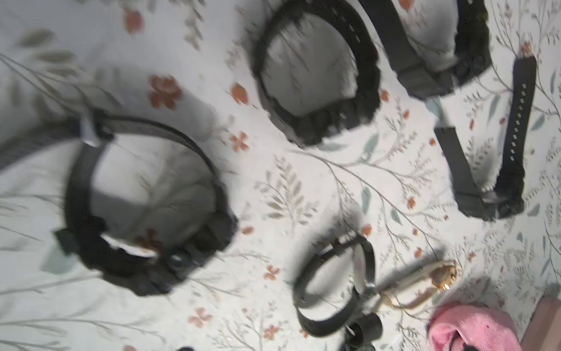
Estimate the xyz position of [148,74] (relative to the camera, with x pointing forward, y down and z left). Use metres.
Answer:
(0.163, -0.048, 0.065)

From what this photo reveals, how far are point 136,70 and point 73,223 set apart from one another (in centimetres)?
7.6

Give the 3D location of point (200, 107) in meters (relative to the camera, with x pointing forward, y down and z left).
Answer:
(0.174, -0.035, 0.043)

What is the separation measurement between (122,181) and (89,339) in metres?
0.090

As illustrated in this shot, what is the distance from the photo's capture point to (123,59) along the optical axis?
0.519ft

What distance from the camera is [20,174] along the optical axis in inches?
6.06

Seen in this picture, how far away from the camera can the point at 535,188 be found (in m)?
0.325

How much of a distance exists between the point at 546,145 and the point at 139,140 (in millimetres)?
436

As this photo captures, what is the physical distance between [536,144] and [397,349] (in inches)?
11.28

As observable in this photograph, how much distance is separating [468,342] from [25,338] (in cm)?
37.0

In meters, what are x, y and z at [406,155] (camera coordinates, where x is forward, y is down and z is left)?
(0.235, -0.016, -0.111)

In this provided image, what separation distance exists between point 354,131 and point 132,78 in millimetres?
140

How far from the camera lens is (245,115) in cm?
18.3

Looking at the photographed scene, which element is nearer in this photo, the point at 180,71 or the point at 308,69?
the point at 180,71

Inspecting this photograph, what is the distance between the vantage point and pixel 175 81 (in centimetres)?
16.7

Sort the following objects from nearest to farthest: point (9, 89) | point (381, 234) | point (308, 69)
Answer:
point (9, 89) < point (308, 69) < point (381, 234)

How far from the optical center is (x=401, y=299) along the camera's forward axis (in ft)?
0.892

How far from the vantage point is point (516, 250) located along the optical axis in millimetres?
341

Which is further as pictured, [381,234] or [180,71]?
[381,234]

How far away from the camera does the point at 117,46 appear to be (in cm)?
15.7

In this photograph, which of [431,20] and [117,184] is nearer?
[117,184]

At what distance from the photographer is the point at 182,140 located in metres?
0.171

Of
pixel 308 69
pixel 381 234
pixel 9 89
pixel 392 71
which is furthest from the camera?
pixel 381 234
